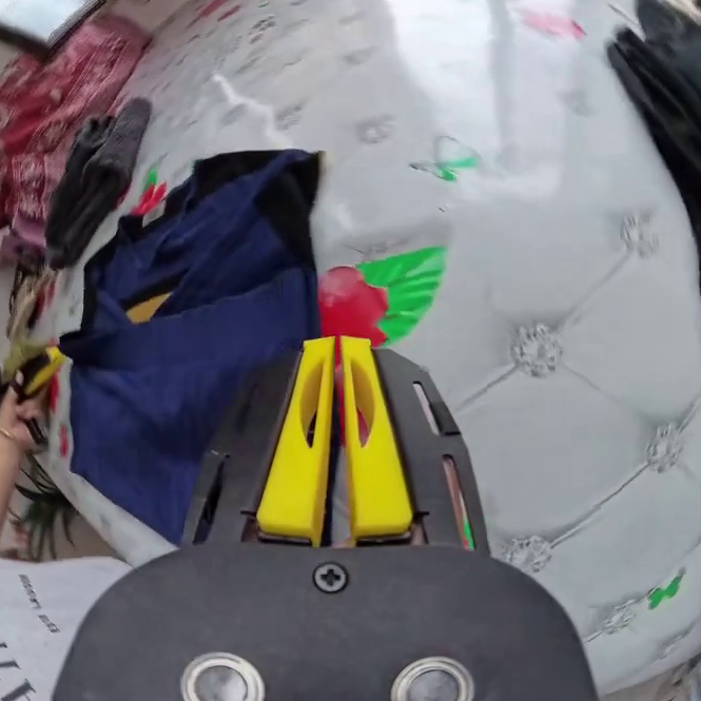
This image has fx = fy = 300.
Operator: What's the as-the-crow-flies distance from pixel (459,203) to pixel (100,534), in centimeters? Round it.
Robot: 89
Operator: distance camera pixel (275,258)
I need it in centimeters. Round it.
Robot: 29
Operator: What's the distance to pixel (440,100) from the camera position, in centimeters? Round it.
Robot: 25
